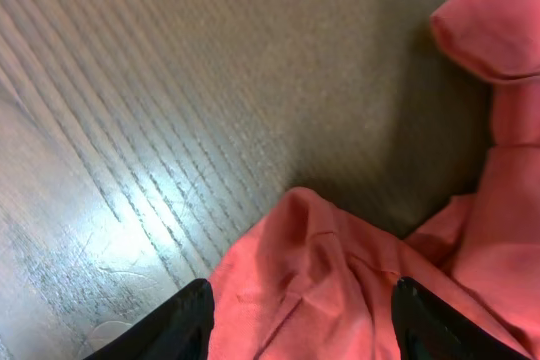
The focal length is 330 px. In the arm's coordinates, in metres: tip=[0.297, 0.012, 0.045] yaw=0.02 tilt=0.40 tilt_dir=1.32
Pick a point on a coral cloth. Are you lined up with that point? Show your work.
Coral cloth: at (304, 278)
Going straight down, the gripper lands at: (290, 258)
Error right in the image ≈ 0.005 m
Error up in the image ≈ -0.006 m
Image right, in the arm's axes = (cos(yaw), sin(yaw)) = (cos(0.02), sin(0.02)) = (1.000, 0.020)
Image up, in the arm's axes = (-sin(yaw), cos(yaw)) = (-0.020, 1.000)
Move = error right · image right + error up · image up = 0.005 · (1.000, 0.020) + (-0.006) · (-0.020, 1.000) = (0.005, -0.006) m
New position = tip + move = (0.297, 0.012) + (0.005, -0.006) = (0.302, 0.006) m
Length of the move = √(0.005² + (-0.006)²) = 0.008 m
Lined up (within 0.02 m)? 0.008 < 0.02, so yes
